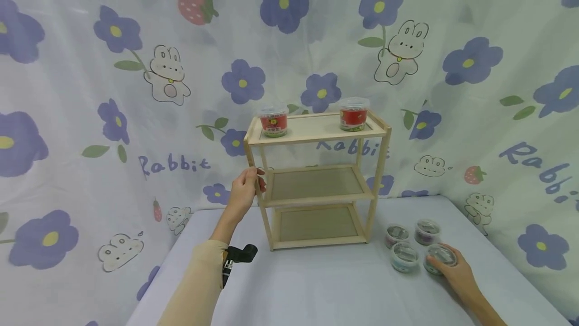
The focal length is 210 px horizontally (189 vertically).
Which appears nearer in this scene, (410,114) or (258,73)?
(258,73)

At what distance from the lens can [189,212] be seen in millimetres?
845

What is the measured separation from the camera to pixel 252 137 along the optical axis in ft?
1.524

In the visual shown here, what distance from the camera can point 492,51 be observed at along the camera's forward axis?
511 mm

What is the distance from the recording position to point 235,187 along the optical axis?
449mm

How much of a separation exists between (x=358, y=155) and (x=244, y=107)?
0.379 metres

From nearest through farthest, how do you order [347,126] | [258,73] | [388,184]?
[347,126], [258,73], [388,184]

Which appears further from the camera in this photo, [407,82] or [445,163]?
[445,163]

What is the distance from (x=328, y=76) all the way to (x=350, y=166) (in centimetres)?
31.7

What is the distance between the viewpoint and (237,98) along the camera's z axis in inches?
23.32

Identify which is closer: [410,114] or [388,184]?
[410,114]

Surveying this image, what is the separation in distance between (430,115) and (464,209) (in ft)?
1.398

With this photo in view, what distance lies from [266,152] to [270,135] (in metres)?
0.227

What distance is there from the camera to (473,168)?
67.7cm

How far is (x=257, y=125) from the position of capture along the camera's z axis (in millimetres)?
512

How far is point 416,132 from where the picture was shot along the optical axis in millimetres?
686

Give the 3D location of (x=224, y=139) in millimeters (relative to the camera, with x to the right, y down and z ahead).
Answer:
(-241, -83, 683)

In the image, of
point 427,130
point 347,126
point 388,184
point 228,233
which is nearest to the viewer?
point 228,233

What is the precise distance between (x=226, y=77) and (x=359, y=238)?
65.1cm

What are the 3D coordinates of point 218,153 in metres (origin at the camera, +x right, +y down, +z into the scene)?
(-0.275, -0.037, 0.719)

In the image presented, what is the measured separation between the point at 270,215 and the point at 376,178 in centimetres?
43.9

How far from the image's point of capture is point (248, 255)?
1.305ft

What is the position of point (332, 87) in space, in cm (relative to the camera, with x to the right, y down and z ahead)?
(9.3, -23.2, 58.3)
